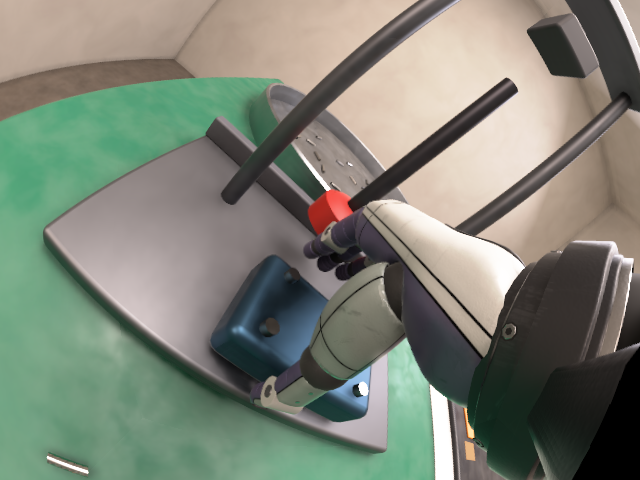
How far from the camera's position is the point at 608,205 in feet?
6.040

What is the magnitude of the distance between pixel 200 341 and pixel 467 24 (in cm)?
256.0

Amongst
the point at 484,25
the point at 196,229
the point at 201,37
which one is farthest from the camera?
the point at 201,37

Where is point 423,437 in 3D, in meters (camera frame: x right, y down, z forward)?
(0.136, 0.260, 0.259)

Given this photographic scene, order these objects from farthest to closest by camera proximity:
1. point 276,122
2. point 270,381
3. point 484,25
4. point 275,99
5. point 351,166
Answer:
point 484,25, point 351,166, point 275,99, point 276,122, point 270,381

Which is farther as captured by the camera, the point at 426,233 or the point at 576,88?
the point at 576,88

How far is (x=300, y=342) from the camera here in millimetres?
153

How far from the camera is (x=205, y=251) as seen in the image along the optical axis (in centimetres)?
18.2

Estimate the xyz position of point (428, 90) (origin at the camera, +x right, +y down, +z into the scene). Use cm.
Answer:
(89.3, -123.1, 179.8)

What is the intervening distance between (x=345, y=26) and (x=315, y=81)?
54.8cm

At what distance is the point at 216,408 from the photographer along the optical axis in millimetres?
135

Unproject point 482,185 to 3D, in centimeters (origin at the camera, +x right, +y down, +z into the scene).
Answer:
(155.1, -52.0, 214.6)

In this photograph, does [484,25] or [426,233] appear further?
[484,25]

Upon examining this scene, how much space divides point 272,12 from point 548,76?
8.290ft

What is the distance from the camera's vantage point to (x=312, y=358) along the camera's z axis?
95 millimetres

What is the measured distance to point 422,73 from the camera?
172.9cm

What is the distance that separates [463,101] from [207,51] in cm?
230.5

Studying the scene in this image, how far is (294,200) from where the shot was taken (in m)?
0.289

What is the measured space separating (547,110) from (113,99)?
9.646ft

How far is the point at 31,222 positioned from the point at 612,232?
3905mm

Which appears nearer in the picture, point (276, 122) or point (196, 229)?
point (196, 229)

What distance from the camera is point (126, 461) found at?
0.244 ft

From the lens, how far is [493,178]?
2.085 metres
